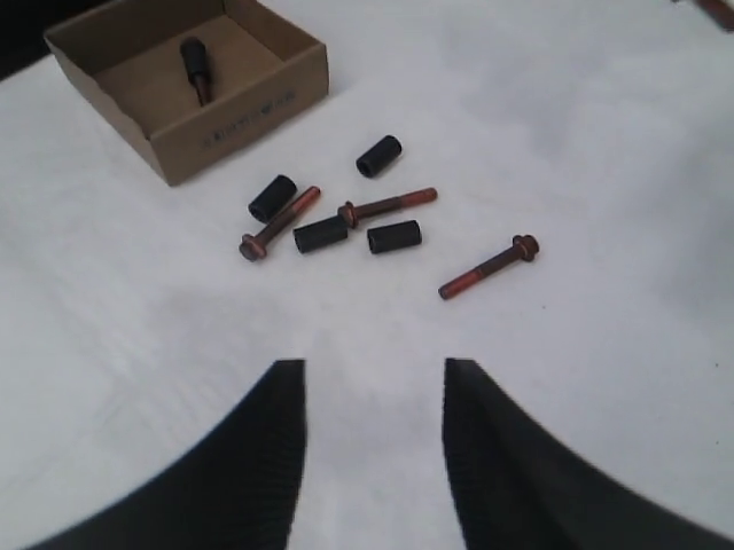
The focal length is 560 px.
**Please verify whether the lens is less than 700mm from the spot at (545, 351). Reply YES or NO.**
YES

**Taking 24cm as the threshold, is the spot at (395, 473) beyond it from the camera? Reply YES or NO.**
YES

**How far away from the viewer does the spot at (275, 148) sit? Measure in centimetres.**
43.2

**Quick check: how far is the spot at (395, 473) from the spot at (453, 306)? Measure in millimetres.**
108

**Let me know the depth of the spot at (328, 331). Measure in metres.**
0.351

